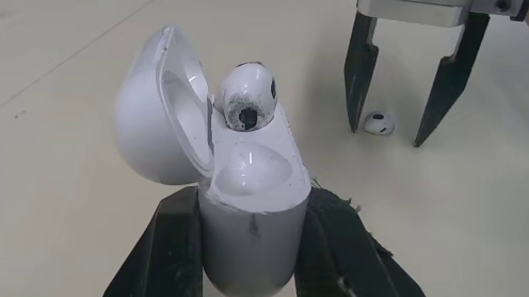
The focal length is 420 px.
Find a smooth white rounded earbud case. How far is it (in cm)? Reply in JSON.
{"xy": [176, 139], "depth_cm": 6.9}
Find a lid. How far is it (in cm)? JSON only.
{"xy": [162, 111], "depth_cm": 6.8}
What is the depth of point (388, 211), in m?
0.221
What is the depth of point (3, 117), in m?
0.305
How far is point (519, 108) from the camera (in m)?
0.296
